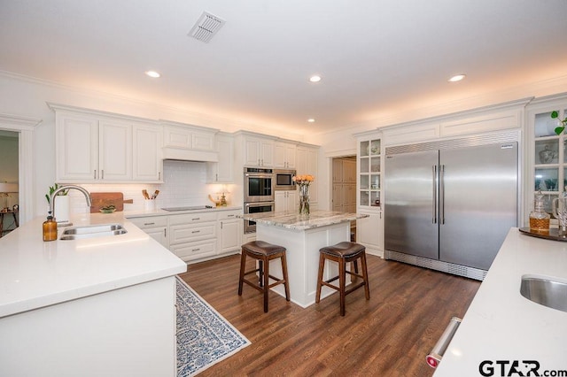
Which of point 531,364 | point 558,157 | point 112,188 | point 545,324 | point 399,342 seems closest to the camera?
point 531,364

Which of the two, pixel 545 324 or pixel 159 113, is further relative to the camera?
pixel 159 113

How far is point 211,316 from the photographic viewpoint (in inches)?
91.5

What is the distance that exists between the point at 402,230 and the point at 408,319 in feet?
6.15

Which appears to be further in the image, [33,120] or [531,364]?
[33,120]

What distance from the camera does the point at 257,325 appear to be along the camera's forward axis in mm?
2184

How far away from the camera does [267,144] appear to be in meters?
4.85

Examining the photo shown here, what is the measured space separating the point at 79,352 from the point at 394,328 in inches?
88.5

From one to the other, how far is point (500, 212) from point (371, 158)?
6.67ft

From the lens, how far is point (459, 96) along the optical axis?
3.70m

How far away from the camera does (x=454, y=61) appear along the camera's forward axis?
2645 millimetres

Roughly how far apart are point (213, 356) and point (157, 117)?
12.0 ft

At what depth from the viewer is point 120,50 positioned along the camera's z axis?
2.43 meters

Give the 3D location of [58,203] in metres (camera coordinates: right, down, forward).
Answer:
(-2.02, 0.13, 2.13)

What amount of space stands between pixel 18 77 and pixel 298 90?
3.58 m

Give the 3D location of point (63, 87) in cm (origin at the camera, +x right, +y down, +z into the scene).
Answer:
(-303, -140, 327)

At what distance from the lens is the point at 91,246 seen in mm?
1448

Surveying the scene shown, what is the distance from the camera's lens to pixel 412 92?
11.6ft

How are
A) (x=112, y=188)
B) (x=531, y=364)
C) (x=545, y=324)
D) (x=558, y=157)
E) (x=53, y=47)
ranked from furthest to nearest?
(x=112, y=188) > (x=558, y=157) > (x=53, y=47) > (x=545, y=324) > (x=531, y=364)

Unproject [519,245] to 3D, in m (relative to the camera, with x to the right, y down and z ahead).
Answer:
(1.63, 0.39, 1.64)

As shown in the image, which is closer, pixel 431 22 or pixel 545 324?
pixel 545 324

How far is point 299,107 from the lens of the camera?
4.20 metres

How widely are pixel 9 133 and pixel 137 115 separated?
1.66m
